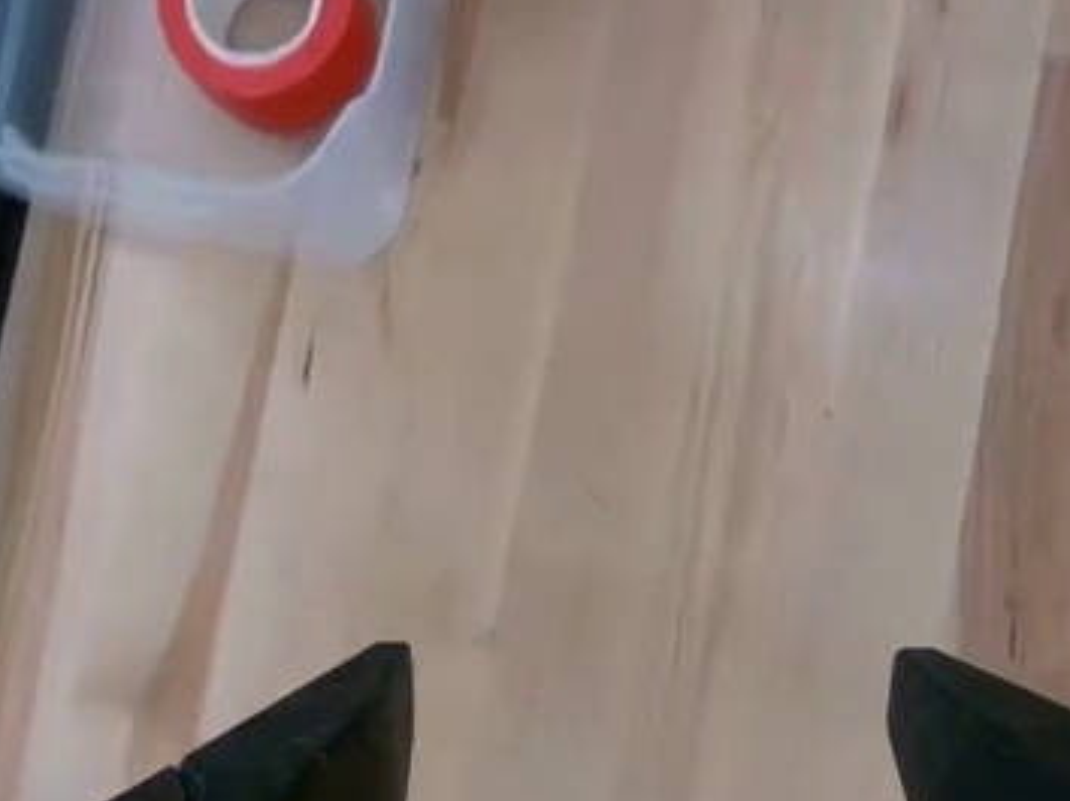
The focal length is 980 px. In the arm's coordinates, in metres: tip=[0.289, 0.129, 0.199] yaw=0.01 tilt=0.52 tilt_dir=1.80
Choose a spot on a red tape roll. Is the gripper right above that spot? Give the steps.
Red tape roll: pixel (282, 89)
Going straight down, the gripper lands at: (690, 703)
Gap right in the picture ≈ -0.119 m
Gap up in the picture ≈ 0.186 m
Picture right, in the arm's axes = (cos(yaw), sin(yaw)) = (cos(0.01), sin(0.01)) = (1.000, 0.010)
Picture up, in the arm's axes = (-sin(yaw), cos(yaw)) = (-0.010, 1.000)
Move = gap right · picture right + gap up · picture up = -0.119 · (1.000, 0.010) + 0.186 · (-0.010, 1.000) = (-0.121, 0.185) m
Goal = tip + move = (0.289, 0.129) + (-0.121, 0.185) = (0.168, 0.314) m
Length of the move = √((-0.121)² + 0.185²) = 0.221 m
Lined up (within 0.02 m)? 0.221 ≥ 0.02, so no
